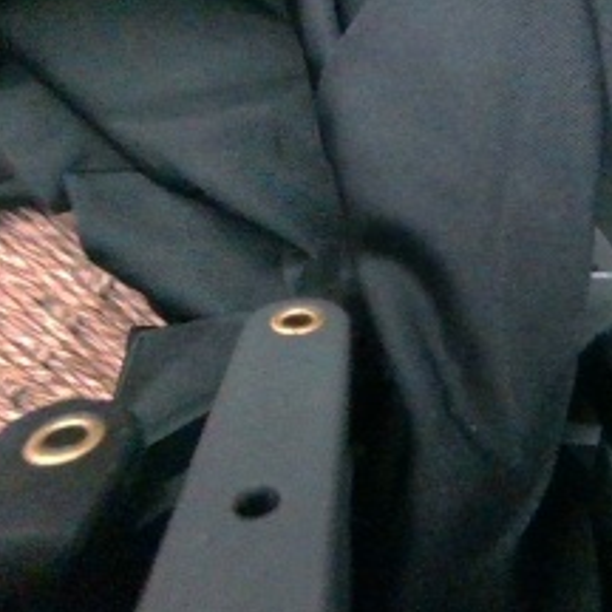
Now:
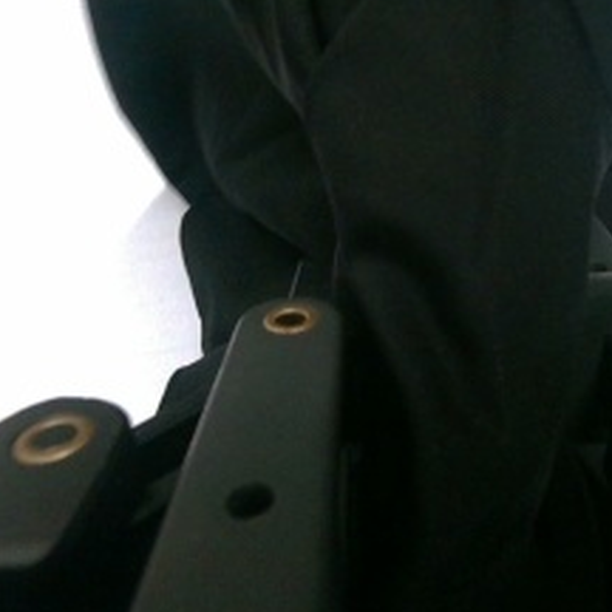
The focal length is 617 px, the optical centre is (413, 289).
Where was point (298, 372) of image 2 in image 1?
on the gripper
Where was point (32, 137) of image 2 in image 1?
out of view
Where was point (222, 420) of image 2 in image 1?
on the gripper
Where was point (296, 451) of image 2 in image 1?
on the gripper
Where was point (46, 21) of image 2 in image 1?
out of view
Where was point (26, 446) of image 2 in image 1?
on the gripper
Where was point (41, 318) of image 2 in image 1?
out of view
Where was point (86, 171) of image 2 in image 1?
out of view
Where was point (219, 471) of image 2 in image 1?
on the gripper
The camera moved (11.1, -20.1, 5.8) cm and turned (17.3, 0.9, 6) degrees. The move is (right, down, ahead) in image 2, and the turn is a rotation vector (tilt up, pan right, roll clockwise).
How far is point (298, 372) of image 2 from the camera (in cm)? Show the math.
In image 1: it moves with the camera, so can't triangulate
Depth by eye ≈ 6.8 cm
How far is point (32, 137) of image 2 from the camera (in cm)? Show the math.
In image 1: out of view, so can't triangulate
Depth by eye ≈ 18.7 cm
